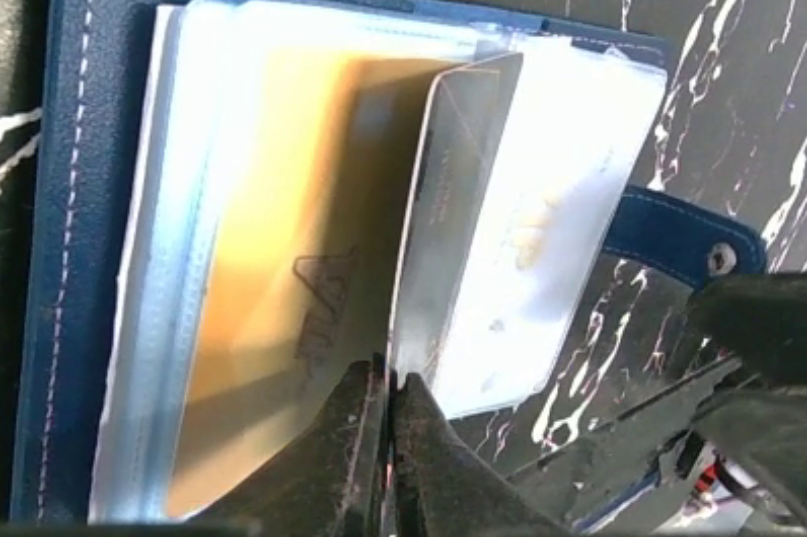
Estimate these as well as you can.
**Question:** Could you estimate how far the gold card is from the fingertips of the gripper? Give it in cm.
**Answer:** About 3.2 centimetres

